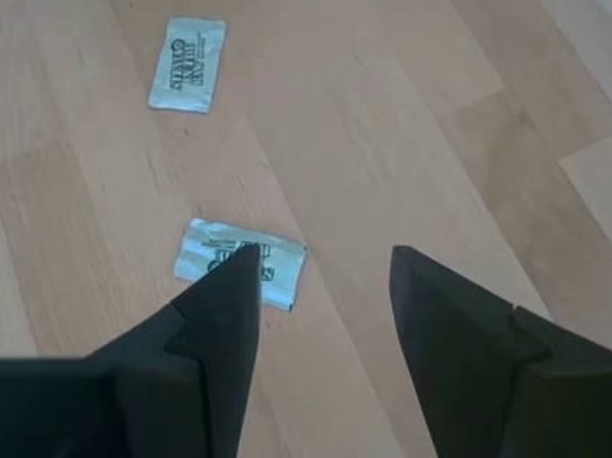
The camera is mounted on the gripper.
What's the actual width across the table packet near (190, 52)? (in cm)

A grasp on the table packet near (190, 52) requires a jaw opening of about 3.5 centimetres.

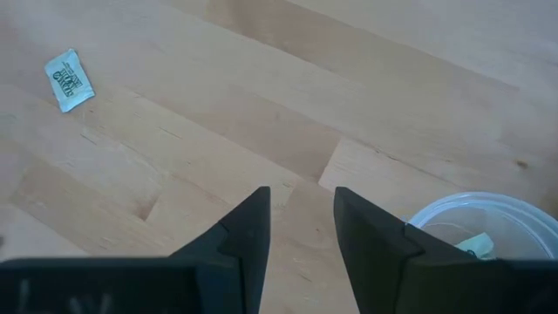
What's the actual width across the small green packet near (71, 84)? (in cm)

A grasp on the small green packet near (71, 84) requires a jaw opening of about 3.5 centimetres.

